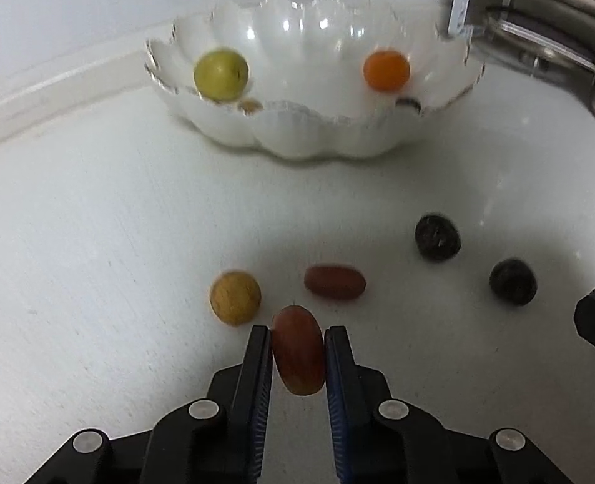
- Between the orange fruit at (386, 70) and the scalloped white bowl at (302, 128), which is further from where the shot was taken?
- the orange fruit
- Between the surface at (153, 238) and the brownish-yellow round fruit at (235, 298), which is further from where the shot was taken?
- the surface at (153, 238)
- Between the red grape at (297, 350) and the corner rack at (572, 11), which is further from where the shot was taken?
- the corner rack
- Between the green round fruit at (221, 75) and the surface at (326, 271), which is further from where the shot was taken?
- the green round fruit at (221, 75)
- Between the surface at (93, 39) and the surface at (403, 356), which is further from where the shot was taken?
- the surface at (93, 39)
